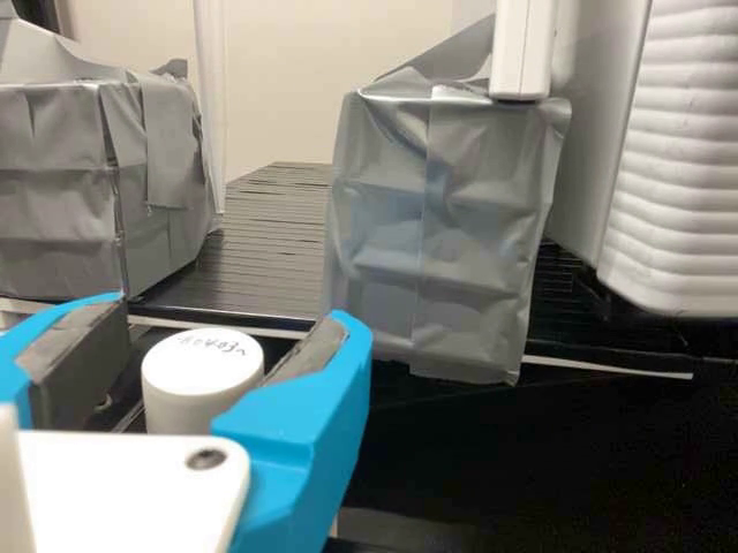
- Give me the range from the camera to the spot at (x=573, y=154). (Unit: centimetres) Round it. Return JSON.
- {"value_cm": 24}
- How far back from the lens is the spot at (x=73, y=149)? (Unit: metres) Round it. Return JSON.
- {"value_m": 0.25}
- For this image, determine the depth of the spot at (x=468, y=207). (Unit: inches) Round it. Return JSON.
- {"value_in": 8}
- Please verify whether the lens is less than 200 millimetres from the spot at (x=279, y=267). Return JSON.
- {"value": false}
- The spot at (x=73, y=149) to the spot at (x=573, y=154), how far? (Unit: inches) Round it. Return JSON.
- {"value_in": 9}
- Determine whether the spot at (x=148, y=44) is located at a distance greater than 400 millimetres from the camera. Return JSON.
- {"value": true}
